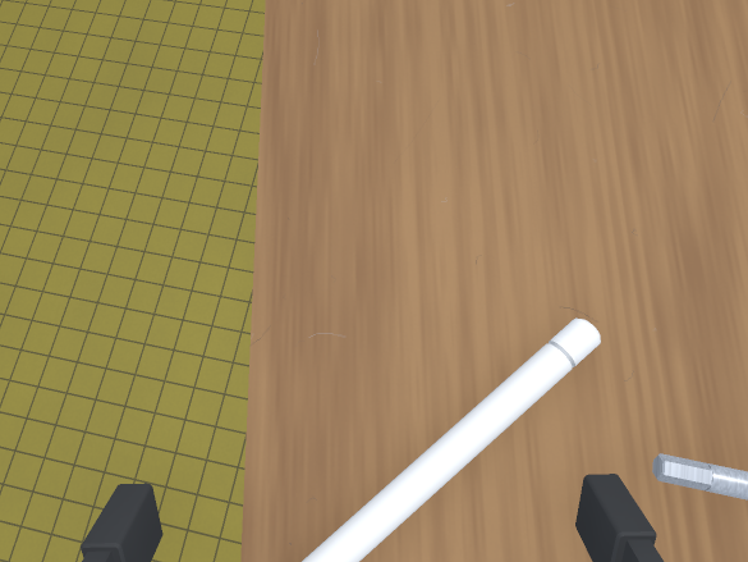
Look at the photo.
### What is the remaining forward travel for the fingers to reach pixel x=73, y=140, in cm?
Around 7.1 cm forward.

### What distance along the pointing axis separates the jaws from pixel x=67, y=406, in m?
That'd be 0.024 m.

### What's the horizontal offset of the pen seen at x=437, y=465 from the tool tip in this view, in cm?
It comes to 1.6 cm right.

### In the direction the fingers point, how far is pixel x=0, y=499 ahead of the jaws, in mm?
12 mm in the pointing direction.

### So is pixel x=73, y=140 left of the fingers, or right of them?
The answer is left.

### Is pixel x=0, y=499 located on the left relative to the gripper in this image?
Yes.

